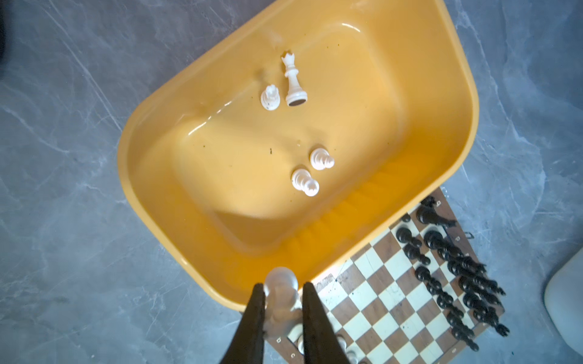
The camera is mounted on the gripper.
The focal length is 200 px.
Measured from the camera, point (144,43) is 17.4 centimetres away.
Relative to point (155,205), point (288,255) is further back by 5.1 centimetres.
The distance from the camera to point (377,59) comes out to 19.7 centimetres.
Between point (461,304) and point (346,131), the nearer to the camera turns out to be point (346,131).
A string stretched from point (81,212) to point (144,43) would measure 15.2 centimetres.
The distance from the camera to point (81,212) is 18.6 centimetres.
Taking depth into account, point (346,131) and point (288,255) are 12.8 centimetres apart.
distance from point (461,304) to point (155,205) is roughly 34.9 centimetres
